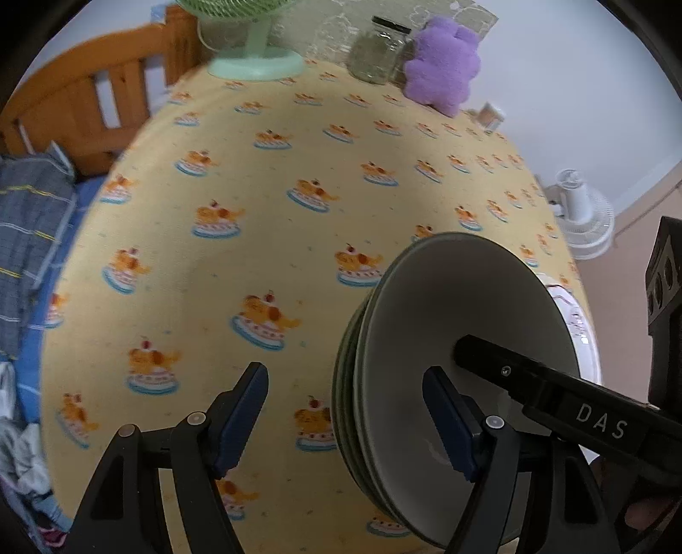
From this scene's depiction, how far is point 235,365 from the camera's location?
0.147 meters

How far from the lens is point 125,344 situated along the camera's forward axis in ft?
0.409

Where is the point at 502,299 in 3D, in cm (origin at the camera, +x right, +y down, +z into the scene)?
(8.4, 0.1, 12.1)

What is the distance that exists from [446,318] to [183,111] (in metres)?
0.345

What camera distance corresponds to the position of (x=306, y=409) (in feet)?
0.494

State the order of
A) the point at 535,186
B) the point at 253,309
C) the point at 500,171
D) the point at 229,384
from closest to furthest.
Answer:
the point at 229,384 → the point at 253,309 → the point at 500,171 → the point at 535,186

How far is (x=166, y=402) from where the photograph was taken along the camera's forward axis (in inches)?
4.85

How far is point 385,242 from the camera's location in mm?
217

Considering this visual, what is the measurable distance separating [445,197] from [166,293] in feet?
0.955

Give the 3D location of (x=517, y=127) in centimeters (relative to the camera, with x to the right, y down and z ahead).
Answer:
(47.6, -46.7, 48.5)

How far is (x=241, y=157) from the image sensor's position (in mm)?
207

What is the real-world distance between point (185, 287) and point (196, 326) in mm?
29

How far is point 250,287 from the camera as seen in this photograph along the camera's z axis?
0.550 ft

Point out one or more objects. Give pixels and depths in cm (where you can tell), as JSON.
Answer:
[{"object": "white fan", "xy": [584, 217]}, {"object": "green desk fan", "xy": [252, 46]}, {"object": "purple plush toy", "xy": [443, 64]}, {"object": "glass jar", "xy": [379, 51]}, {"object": "yellow cake-print tablecloth", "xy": [277, 170], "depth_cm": 21.3}]

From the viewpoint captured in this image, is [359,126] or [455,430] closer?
[455,430]

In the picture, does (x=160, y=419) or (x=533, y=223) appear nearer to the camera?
(x=160, y=419)

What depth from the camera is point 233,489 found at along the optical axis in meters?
0.116

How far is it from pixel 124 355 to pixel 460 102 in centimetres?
60.4
